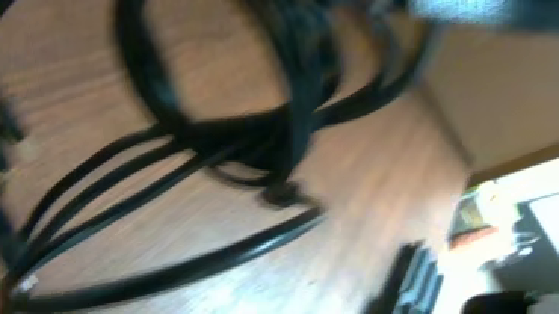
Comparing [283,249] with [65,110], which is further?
[283,249]

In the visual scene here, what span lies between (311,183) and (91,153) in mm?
232

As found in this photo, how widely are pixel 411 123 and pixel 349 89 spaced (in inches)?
6.12

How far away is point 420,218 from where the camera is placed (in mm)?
648

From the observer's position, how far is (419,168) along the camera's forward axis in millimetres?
704

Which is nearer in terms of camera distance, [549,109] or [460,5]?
[460,5]

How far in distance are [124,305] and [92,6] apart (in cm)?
23.7

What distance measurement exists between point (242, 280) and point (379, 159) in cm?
29.9

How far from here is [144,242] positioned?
352 millimetres

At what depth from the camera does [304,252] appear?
0.46 meters

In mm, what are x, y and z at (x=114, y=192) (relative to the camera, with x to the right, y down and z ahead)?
(-115, 25, 352)

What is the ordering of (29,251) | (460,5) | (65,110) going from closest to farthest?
1. (460,5)
2. (29,251)
3. (65,110)

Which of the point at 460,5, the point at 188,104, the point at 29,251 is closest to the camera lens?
the point at 460,5

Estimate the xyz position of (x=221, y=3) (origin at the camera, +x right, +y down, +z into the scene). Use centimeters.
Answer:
(-6.0, -16.0, 52.7)

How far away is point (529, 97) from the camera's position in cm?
77.1

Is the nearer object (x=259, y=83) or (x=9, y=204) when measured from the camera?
(x=9, y=204)

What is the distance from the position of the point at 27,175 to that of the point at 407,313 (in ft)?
1.21

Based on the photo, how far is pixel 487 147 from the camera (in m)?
0.84

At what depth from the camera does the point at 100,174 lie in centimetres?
35.0

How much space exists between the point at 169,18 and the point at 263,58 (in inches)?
4.56

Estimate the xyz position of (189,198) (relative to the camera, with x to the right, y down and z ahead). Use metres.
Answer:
(-0.070, 0.033, 0.395)

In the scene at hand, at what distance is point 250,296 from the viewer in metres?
0.40

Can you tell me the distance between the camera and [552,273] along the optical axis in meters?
2.37
